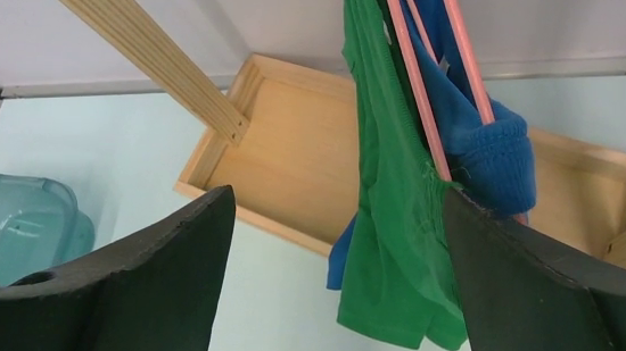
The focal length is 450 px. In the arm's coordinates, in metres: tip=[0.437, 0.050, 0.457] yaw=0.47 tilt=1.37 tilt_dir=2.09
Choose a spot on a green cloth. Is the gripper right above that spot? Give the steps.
Green cloth: at (400, 293)
Going straight down, the gripper lands at: (417, 304)
Offset right in the picture ≈ -0.017 m
Offset up in the picture ≈ 0.011 m
Picture right, in the arm's axes = (cos(yaw), sin(yaw)) = (cos(0.47), sin(0.47)) = (0.892, 0.453)
Picture up, in the arm's axes = (-sin(yaw), cos(yaw)) = (-0.453, 0.892)
Move = offset right × picture right + offset up × picture up = -0.017 × (0.892, 0.453) + 0.011 × (-0.453, 0.892) = (-0.020, 0.002) m
New position = tip + move = (0.437, 0.050) + (-0.020, 0.002) = (0.417, 0.052) m
Distance to move = √((-0.020)² + 0.002²) = 0.02010 m
Lined up (within 0.02 m)? 0.02010 ≥ 0.02, so no
